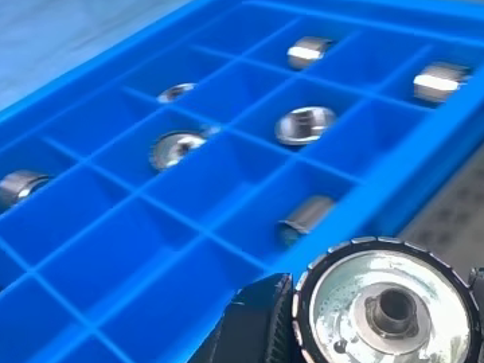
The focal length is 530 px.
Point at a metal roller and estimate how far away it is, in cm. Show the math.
Location: (386, 324)
Endpoints: (302, 354), (479, 328)
Span in the image = √((479 - 302)² + (354 - 328)²) = 179 px
Physical span ≈ 3.1 cm
Depth = focal length · physical span / span in the image = 530 · 3.1 / 179 = 9.2 cm
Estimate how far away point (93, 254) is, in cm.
25.2
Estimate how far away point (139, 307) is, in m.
0.216
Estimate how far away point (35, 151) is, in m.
0.316
